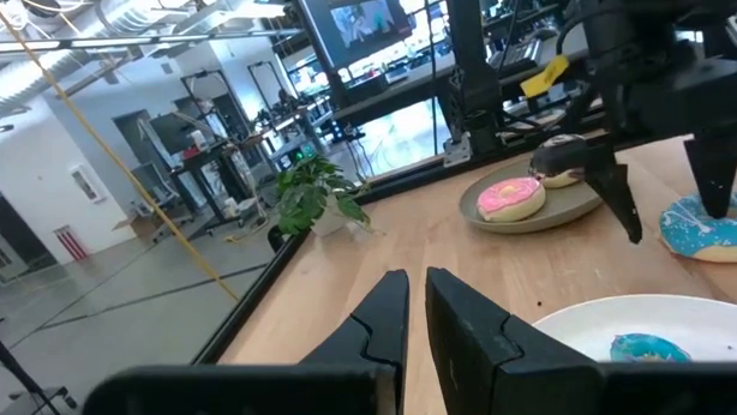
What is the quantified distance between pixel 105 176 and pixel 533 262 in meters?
5.53

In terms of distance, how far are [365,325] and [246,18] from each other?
5.10 meters

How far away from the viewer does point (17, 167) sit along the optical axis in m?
4.51

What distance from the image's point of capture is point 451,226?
540 millimetres

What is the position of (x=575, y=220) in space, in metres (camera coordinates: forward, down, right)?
(0.428, 0.014, 0.232)

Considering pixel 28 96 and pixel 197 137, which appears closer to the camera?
pixel 197 137

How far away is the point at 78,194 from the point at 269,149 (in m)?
2.57

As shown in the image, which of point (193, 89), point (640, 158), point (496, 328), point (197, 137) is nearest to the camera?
point (496, 328)

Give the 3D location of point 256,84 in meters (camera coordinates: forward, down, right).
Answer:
(4.582, -1.441, -1.311)

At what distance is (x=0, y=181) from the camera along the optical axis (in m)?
4.50

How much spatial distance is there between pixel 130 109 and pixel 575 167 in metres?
5.19

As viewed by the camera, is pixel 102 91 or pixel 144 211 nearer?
pixel 102 91

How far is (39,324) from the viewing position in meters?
3.66

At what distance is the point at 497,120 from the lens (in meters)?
0.68

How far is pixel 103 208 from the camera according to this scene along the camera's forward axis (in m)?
4.80

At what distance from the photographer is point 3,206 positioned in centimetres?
453.8

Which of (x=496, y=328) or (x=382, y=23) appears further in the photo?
(x=382, y=23)

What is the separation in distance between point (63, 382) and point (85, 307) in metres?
1.41

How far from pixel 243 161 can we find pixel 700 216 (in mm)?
3934

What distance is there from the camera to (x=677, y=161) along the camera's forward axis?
0.44m

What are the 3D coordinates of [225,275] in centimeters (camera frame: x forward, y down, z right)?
(294.3, 51.2, -107.9)

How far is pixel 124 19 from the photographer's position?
380.6cm

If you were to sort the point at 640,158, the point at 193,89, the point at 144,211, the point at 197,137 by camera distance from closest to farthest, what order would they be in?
the point at 640,158
the point at 197,137
the point at 193,89
the point at 144,211
